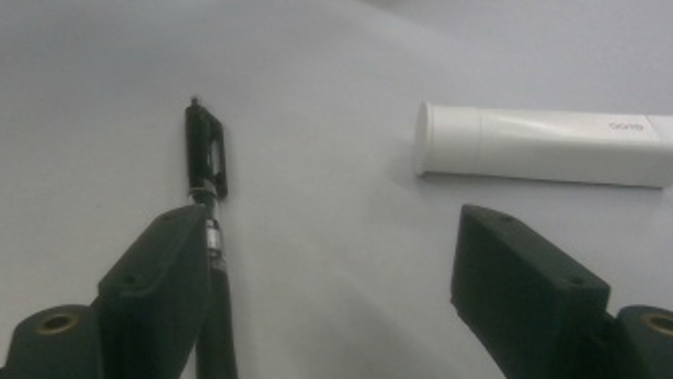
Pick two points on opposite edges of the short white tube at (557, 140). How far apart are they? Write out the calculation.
True size ≈ 2.4 cm
Opposite edges: (556, 180), (559, 112)
Size in the image = sqrt((559 - 556)^2 + (180 - 112)^2) = 68 px
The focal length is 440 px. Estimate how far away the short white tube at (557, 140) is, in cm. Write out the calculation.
Depth = focal length * true size / size in the image = 440 * 2.4 / 68 = 15.5 cm
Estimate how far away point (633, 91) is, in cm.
19.1
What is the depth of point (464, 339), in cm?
12.9
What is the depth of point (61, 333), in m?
0.062
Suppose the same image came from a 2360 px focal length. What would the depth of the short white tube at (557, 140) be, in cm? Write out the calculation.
Depth = focal length * true size / size in the image = 2360 * 2.4 / 68 = 83.3 cm
